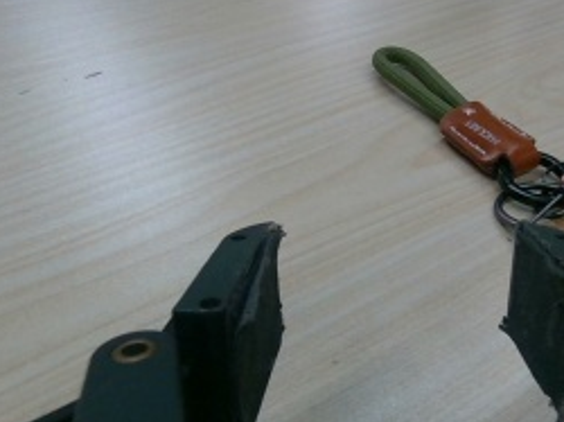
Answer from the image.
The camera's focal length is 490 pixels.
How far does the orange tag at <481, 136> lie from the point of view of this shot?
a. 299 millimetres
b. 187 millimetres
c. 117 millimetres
b
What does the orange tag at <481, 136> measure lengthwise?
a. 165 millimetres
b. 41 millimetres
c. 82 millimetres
b
